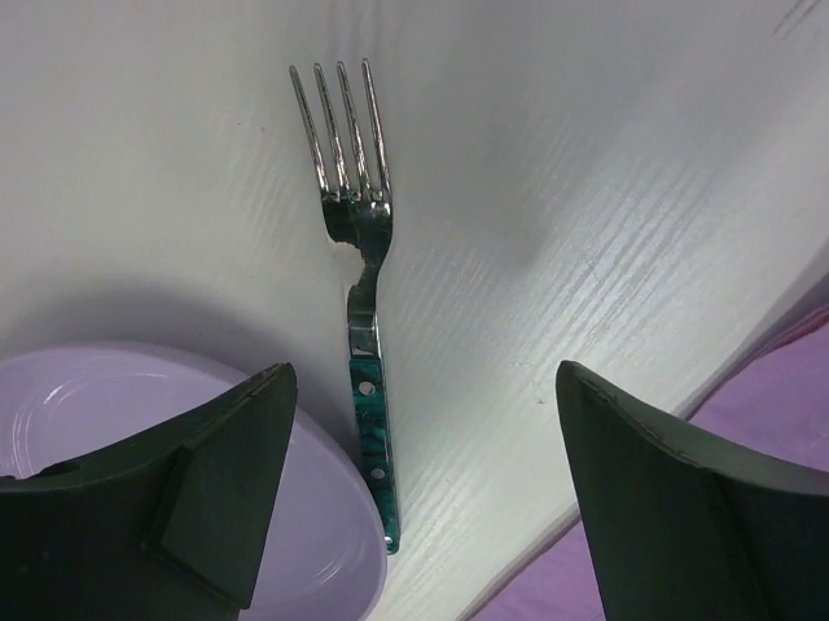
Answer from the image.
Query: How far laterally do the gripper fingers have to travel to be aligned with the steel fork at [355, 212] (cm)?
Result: 2.4cm left
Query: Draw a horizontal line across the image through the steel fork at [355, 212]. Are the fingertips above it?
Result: No
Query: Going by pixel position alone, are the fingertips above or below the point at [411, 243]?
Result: Below
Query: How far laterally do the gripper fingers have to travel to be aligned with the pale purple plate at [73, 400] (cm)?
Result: 15.7cm left
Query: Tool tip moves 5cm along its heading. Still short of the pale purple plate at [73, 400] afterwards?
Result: No
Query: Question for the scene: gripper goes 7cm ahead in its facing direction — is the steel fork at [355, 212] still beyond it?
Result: No
